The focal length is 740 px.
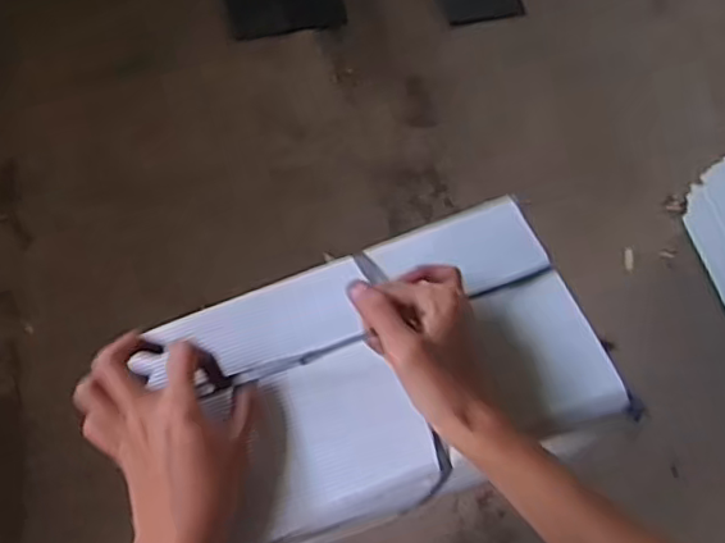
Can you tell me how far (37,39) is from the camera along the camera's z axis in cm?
163.2

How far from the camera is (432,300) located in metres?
0.41

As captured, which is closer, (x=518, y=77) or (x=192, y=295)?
(x=192, y=295)

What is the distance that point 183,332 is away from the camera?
442 millimetres

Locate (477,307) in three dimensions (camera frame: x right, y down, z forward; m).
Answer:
(0.073, 0.025, 0.492)

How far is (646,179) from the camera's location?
1.76 meters

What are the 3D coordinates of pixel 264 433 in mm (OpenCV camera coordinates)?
(-60, 100, 445)

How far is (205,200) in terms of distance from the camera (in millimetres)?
1680

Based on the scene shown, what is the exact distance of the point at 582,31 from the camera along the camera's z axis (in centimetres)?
186.9

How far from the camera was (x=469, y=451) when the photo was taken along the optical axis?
0.41 meters

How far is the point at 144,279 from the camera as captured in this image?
151.1cm

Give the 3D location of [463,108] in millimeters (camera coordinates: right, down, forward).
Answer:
(239, -395, 1878)

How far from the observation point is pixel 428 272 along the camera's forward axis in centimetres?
46.5

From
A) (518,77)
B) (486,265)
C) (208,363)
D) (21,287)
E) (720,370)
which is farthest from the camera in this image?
(518,77)

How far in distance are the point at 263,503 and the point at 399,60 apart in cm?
162.7

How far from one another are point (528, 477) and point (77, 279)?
4.167 ft

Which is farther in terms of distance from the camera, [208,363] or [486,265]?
[486,265]

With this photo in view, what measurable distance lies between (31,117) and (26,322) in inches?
18.92

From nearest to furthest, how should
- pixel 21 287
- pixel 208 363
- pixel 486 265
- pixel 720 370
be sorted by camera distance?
pixel 208 363, pixel 486 265, pixel 21 287, pixel 720 370

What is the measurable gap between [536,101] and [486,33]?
0.688 feet

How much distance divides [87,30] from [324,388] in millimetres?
1507

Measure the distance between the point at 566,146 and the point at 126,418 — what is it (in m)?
1.58
